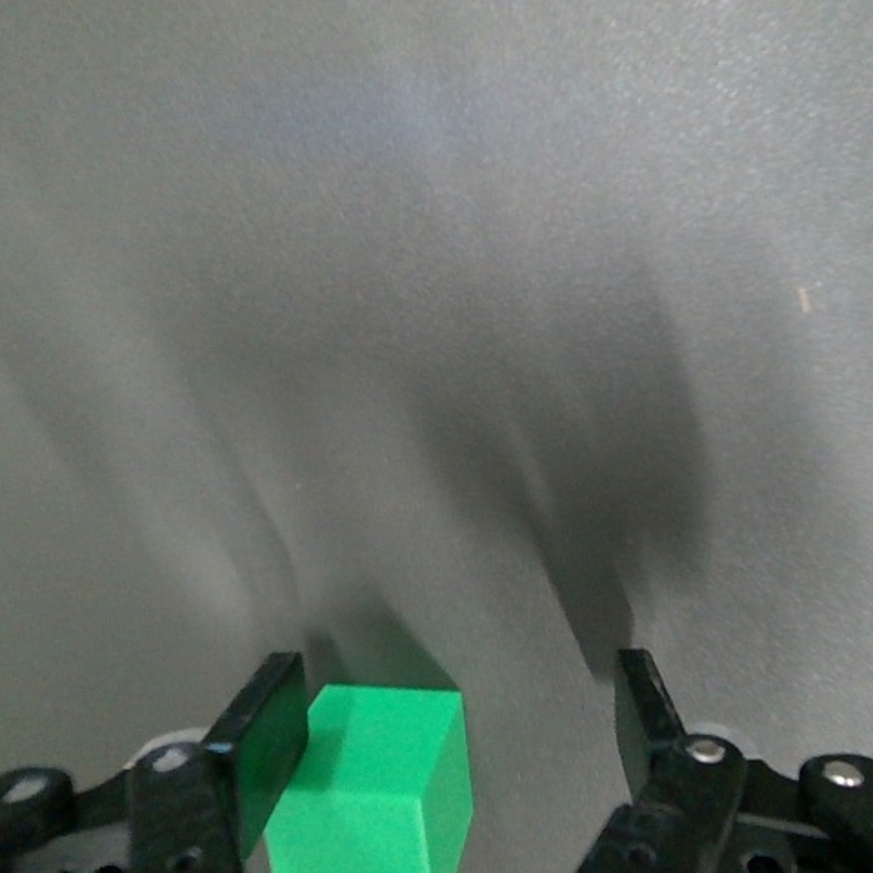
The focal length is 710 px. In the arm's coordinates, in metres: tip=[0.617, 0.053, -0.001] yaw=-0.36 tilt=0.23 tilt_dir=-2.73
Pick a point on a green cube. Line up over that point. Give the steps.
Green cube: at (375, 781)
Where the gripper would land: (461, 710)
Offset right in the image ≈ -0.011 m
Offset up in the image ≈ 0.002 m
Image right, in the arm's axes = (cos(yaw), sin(yaw)) = (cos(-0.36), sin(-0.36)) = (0.936, -0.352)
Image up, in the arm's axes = (-sin(yaw), cos(yaw)) = (0.352, 0.936)
Move = offset right · image right + offset up · image up = -0.011 · (0.936, -0.352) + 0.002 · (0.352, 0.936) = (-0.010, 0.006) m
New position = tip + move = (0.617, 0.053) + (-0.010, 0.006) = (0.607, 0.059) m
Length of the move = √((-0.010)² + 0.006²) = 0.012 m
Lined up to begin with (within 0.02 m)? 0.012 < 0.02, so yes
